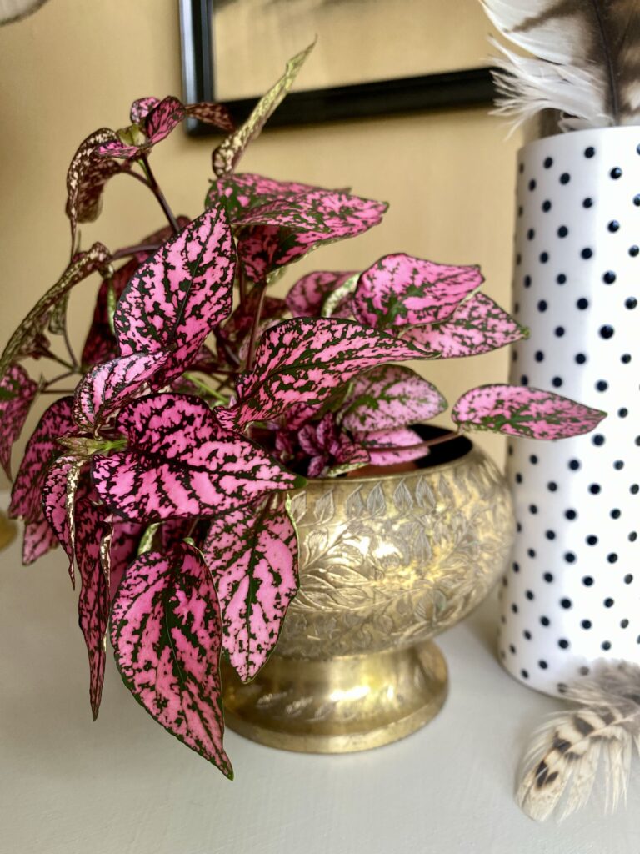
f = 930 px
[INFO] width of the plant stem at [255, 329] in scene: 0.3 cm
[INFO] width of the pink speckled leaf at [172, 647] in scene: 3.8 cm
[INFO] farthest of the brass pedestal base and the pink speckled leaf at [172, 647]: the brass pedestal base
